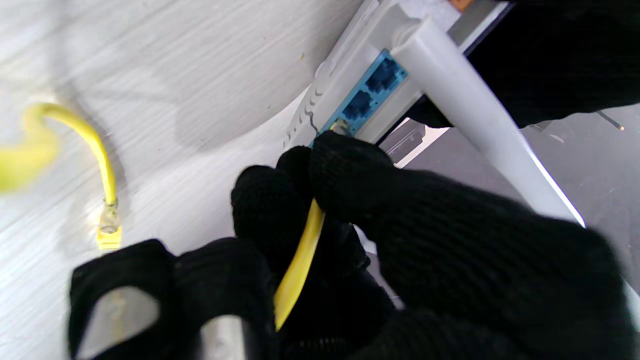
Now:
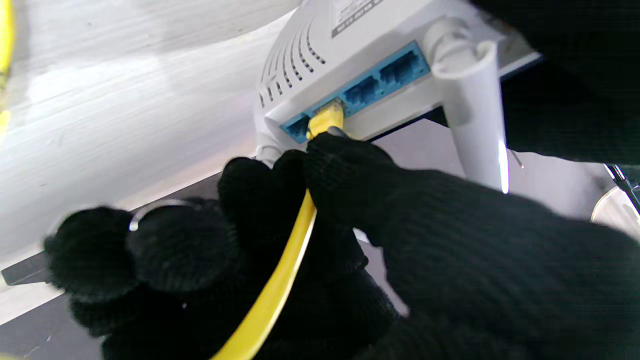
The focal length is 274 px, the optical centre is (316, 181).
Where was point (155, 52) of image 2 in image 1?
[208, 149]
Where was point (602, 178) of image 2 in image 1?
out of view
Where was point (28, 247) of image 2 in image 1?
hidden
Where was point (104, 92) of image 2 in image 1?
[180, 189]
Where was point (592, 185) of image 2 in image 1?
out of view
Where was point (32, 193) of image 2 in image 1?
hidden
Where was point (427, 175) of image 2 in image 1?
on the gripper
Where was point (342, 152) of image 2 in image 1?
on the gripper
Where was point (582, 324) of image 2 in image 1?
on the gripper
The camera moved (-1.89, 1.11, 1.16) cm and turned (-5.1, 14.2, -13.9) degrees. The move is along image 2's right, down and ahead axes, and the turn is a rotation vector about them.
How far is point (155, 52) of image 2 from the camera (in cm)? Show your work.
Match in image 1: (208, 149)
Lens distortion: small
Without the rotation = (208, 149) rotated by (5.1, -14.2, 13.9) degrees = (133, 79)
Disparity in y = 79 - 52 = 27 px
Pixels from centre = 79 - 181 = -102 px
Depth = (focal length * move down - pixels from centre * move ahead) / disparity = (274 * 1.11 - (-102) * 1.16) / 27 = (304.14 - (-118.32)) / 27 = 422.46 / 27 = 15.6 cm
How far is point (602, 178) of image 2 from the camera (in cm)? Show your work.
Match in image 1: out of view, so can't triangulate
Depth: about 76.0 cm
